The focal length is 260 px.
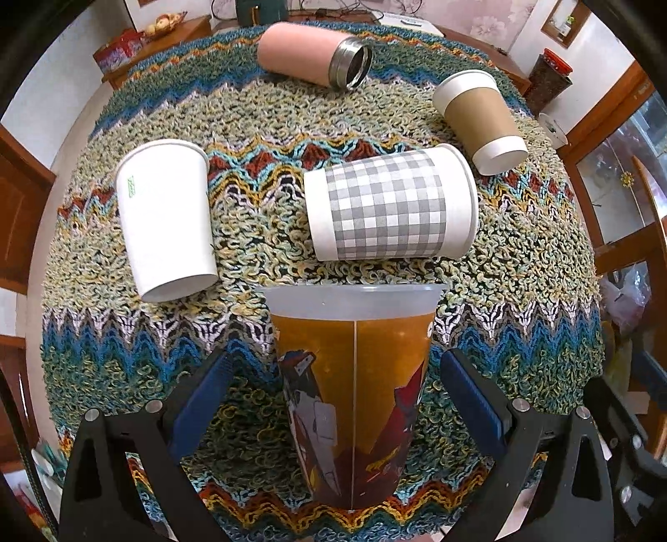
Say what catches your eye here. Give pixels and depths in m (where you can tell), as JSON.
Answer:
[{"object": "pink steel tumbler", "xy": [313, 54]}, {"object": "brown-sleeved paper cup", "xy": [480, 121], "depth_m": 0.154}, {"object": "orange printed plastic cup", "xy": [354, 396], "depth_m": 0.085}, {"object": "grey checked paper cup", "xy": [390, 204], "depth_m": 0.116}, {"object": "white paper cup", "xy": [167, 219], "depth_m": 0.114}]

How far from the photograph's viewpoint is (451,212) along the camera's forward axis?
11.4 cm

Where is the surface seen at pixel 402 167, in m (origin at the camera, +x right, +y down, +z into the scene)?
(0.034, -0.055, 0.116)

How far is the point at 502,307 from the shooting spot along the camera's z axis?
0.561ft

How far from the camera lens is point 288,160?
7.20 inches

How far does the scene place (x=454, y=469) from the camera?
14.2 centimetres

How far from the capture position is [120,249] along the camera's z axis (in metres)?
0.163

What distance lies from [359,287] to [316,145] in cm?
14.9

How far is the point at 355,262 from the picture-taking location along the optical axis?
17.0cm

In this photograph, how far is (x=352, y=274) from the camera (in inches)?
6.64

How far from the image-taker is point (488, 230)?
0.182m

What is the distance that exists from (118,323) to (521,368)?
13.08 inches

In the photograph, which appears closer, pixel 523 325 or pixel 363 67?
pixel 523 325

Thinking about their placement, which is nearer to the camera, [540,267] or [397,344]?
[397,344]

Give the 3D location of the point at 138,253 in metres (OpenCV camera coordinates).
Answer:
(-0.107, -0.014, 0.109)

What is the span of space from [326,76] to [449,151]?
147 mm

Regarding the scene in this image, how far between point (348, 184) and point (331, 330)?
0.072 metres

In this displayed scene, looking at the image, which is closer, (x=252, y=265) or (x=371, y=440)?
(x=371, y=440)
